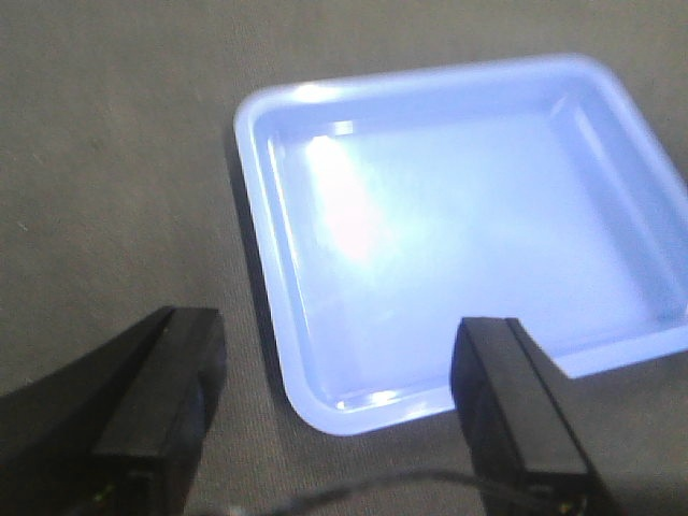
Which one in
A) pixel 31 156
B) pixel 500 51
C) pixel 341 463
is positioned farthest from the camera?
pixel 500 51

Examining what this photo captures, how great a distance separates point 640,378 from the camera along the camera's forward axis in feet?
1.217

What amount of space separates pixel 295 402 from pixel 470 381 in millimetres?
227

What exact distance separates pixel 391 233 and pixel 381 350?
3.71 inches

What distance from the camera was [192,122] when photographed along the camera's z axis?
1.435 ft

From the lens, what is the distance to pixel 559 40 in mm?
530

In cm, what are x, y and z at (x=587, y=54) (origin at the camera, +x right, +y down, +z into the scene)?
(25.2, -17.9, 52.6)

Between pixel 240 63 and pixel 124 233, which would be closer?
pixel 124 233

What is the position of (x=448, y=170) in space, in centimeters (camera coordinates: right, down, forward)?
(9.7, -5.4, 43.9)

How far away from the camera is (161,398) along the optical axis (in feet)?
0.282

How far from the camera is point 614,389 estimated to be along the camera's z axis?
1.202 feet

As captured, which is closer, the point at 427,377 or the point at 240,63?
the point at 427,377

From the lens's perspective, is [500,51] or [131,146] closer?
[131,146]

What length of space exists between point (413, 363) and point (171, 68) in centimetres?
31.9

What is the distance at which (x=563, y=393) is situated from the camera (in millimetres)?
89

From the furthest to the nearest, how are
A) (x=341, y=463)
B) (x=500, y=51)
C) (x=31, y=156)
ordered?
(x=500, y=51)
(x=31, y=156)
(x=341, y=463)

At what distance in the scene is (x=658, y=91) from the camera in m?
0.516

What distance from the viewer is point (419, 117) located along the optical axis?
45.5cm

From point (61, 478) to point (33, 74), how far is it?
1.490ft

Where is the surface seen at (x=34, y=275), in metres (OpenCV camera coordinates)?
(-0.200, 0.028, 0.360)

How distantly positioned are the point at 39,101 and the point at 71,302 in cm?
17.9

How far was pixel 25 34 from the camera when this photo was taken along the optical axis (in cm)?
45.9

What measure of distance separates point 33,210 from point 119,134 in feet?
0.283
